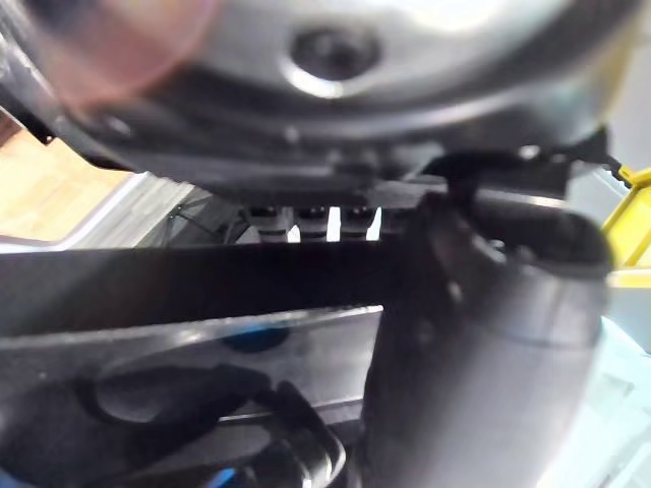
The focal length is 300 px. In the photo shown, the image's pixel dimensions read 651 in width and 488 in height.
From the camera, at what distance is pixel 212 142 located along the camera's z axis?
0.185 ft

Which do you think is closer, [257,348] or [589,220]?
[589,220]

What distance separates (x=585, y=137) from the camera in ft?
0.170

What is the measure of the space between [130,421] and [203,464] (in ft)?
0.096

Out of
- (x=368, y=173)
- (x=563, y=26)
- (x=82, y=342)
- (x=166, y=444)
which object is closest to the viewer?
(x=563, y=26)

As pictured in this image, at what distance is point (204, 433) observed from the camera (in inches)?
4.36

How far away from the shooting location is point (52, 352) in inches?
3.32

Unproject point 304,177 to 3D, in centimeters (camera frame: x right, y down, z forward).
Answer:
(-0.7, -1.7, 6.2)

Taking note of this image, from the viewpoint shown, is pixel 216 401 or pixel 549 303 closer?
pixel 549 303

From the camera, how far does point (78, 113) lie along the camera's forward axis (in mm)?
52

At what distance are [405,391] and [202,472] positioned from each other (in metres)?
0.076

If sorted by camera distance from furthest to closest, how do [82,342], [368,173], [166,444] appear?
[166,444], [82,342], [368,173]

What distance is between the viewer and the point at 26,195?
36.8 cm

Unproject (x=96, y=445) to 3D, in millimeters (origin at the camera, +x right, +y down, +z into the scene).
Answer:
(-82, 62, 101)

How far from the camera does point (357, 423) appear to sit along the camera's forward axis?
0.344 ft

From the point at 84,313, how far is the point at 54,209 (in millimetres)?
471

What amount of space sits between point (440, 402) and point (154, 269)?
0.087 meters

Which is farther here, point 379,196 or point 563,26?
point 379,196

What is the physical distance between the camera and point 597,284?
1.93 inches

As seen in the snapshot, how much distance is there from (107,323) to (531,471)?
110 millimetres

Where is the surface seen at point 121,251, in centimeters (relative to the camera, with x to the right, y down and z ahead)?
(-6.6, -0.3, 9.3)

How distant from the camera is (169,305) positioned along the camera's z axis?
0.090m

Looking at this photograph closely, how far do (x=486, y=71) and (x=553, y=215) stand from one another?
26 mm
